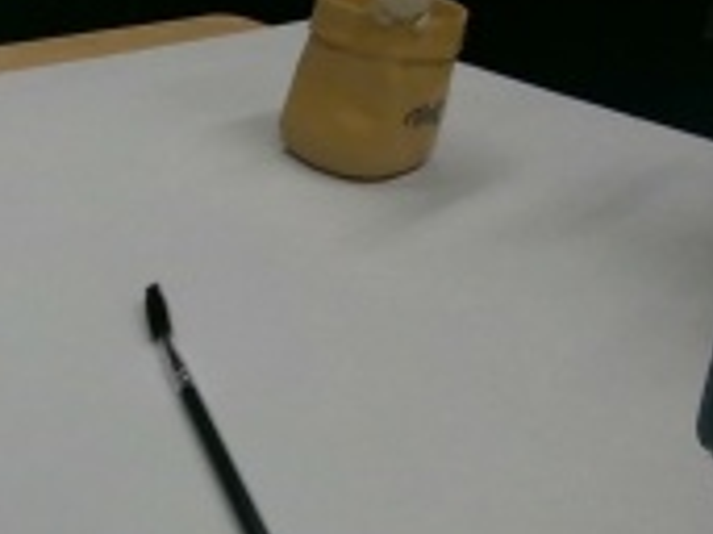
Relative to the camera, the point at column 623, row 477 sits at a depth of 28.5 centimetres.
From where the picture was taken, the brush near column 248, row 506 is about 23.4 centimetres away.
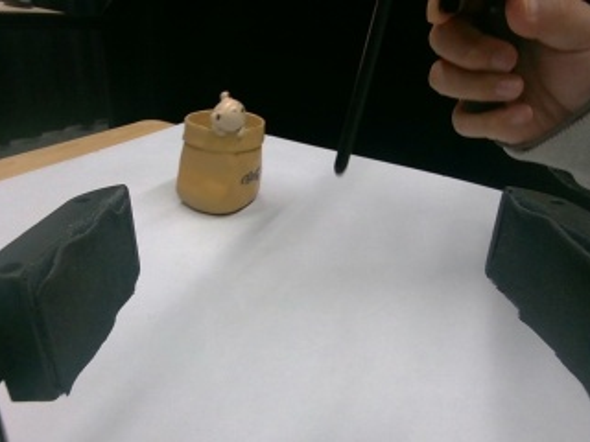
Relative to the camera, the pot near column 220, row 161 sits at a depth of 34.3 centimetres.
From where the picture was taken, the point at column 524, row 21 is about 18.9 centimetres away.
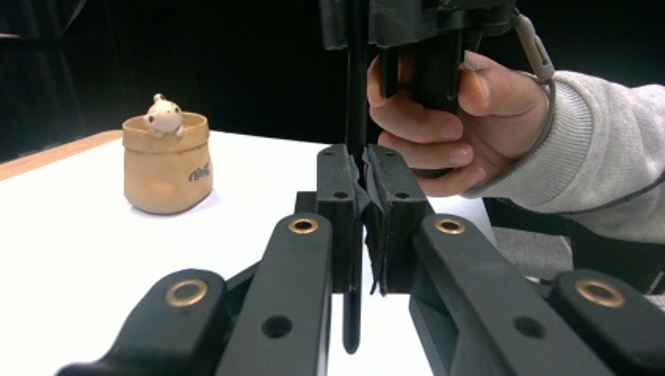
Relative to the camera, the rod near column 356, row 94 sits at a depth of 10.2 centimetres.
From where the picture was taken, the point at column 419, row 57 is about 18.0 centimetres away.
